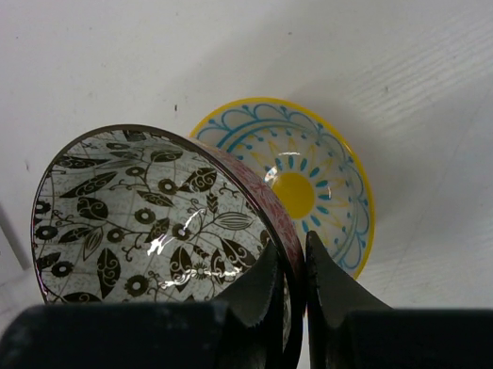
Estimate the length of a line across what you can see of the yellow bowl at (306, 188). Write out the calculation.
Actual span ≈ 11.3 cm
Edges: (232, 102), (373, 237)
Apparent span = √((373 − 232)² + (237 − 102)²) = 195 px
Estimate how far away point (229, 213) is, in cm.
17.5
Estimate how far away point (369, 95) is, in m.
0.224
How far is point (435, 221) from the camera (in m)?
0.224
